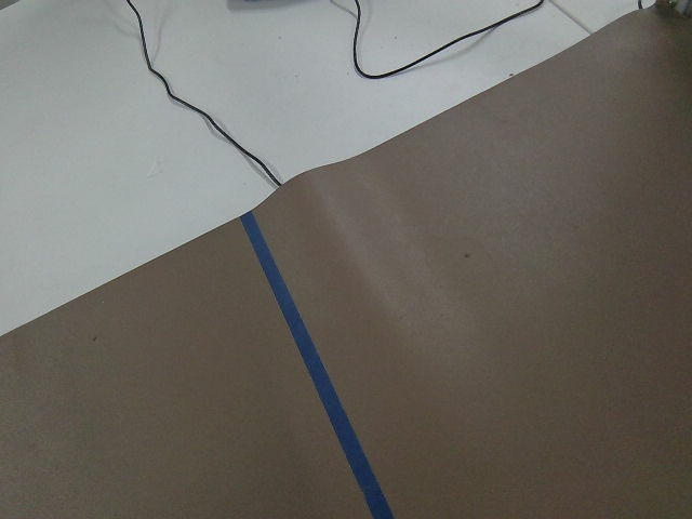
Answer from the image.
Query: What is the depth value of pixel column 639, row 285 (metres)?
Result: About 0.299 metres
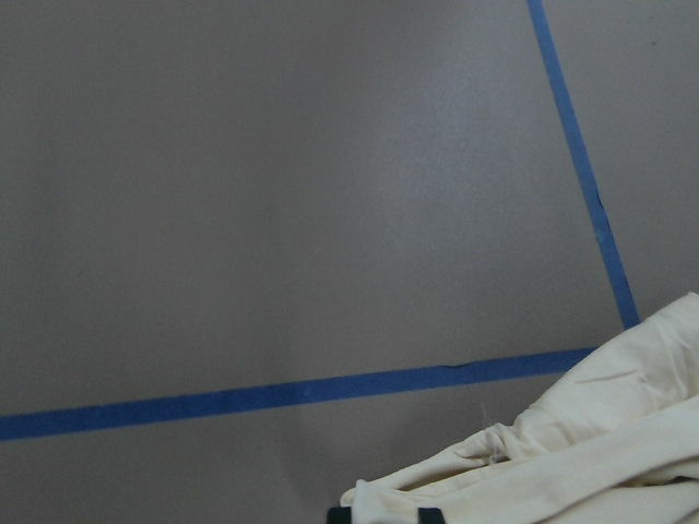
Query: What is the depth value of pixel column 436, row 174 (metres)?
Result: About 0.274 metres
